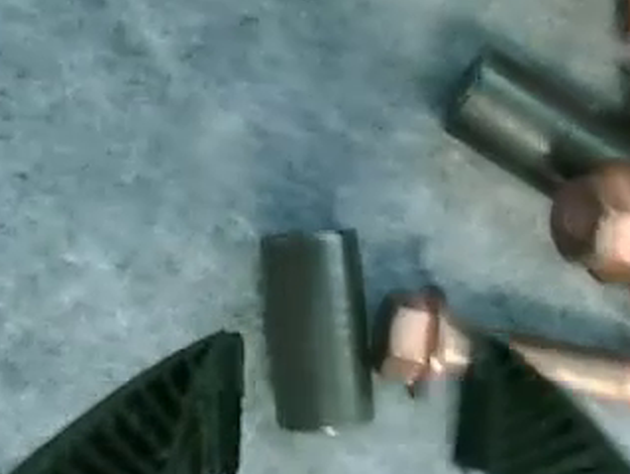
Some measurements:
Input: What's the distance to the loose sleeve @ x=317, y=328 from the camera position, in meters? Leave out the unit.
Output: 0.155
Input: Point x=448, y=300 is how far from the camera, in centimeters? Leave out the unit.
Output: 16.9
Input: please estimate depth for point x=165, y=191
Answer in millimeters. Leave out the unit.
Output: 165
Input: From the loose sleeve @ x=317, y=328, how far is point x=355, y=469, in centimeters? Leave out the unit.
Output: 3.2
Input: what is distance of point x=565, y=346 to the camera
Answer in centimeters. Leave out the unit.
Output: 16.4
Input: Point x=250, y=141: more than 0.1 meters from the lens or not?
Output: yes
